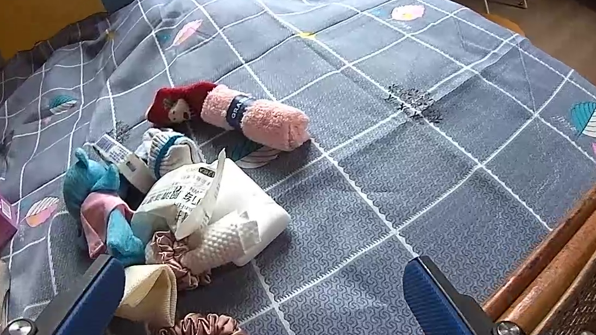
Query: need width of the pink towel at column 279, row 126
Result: The pink towel at column 279, row 126: about 0.041m.
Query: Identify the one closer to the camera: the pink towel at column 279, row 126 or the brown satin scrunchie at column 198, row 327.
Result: The brown satin scrunchie.
